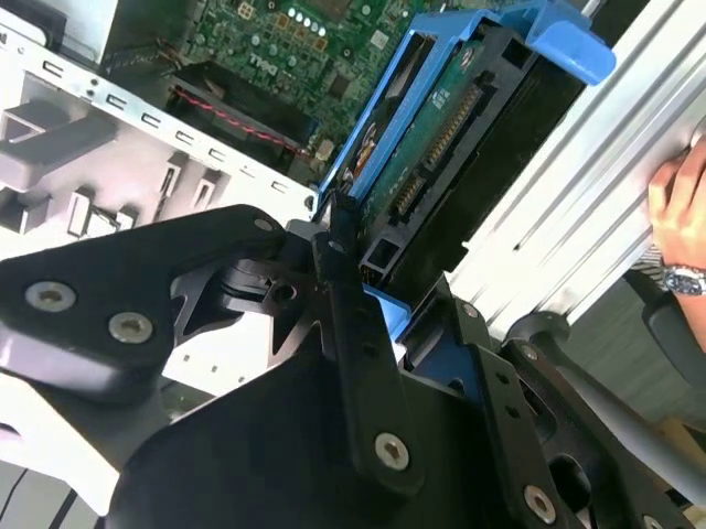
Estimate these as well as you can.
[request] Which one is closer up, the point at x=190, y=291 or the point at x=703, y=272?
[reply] the point at x=190, y=291
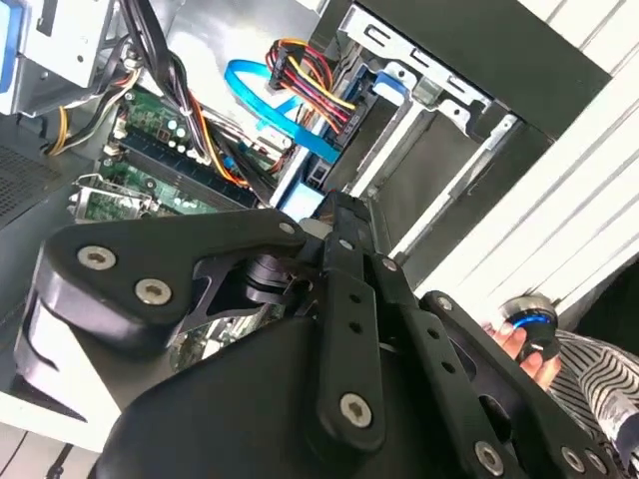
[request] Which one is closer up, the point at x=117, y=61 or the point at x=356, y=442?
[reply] the point at x=356, y=442
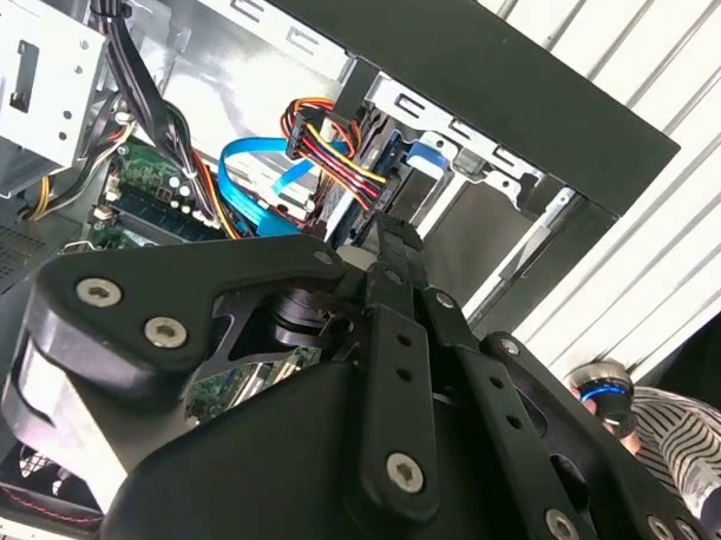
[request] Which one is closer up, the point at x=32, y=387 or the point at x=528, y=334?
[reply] the point at x=32, y=387
